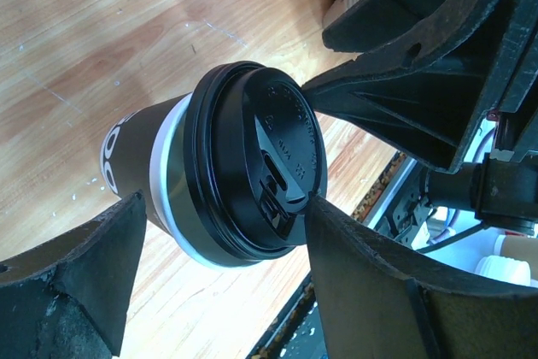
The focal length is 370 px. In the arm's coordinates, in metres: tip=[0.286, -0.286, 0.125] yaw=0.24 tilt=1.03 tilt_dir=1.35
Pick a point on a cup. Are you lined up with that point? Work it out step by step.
Cup: at (244, 171)
Going straight down, the gripper lands at: (225, 200)
Error right in the picture: about -0.005 m, ignoring height (the point only appears right of the landing spot because of the viewpoint)
Error up in the picture: about 0.013 m
Picture right, in the arm's axes = (cos(yaw), sin(yaw)) = (cos(0.24), sin(0.24)) = (0.971, 0.238)
Picture up, in the arm's axes = (-sin(yaw), cos(yaw)) = (-0.238, 0.971)
Move = error right * picture right + error up * picture up = -0.005 * (0.971, 0.238) + 0.013 * (-0.238, 0.971) = (-0.008, 0.011) m
New position = tip + move = (0.286, -0.286) + (-0.008, 0.011) = (0.278, -0.275) m
Distance to move = sqrt((-0.008)^2 + 0.011^2) = 0.014 m
Lined up (within 0.02 m)? 0.014 < 0.02, so yes
